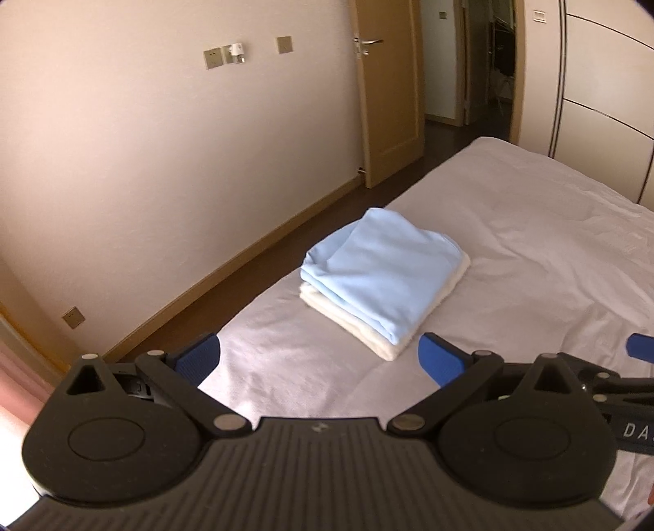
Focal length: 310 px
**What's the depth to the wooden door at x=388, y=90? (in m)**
The camera is 1.789 m from the wooden door at x=388, y=90.

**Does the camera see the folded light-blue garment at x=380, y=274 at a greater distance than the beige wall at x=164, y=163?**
no

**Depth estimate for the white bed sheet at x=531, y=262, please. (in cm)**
60.8 cm or so.

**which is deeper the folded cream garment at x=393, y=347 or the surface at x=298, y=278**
The farther one is the surface at x=298, y=278.

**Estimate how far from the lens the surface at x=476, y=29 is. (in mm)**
The camera is 2449 mm from the surface at x=476, y=29.

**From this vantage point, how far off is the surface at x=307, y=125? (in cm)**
Its depth is about 154.4 cm.

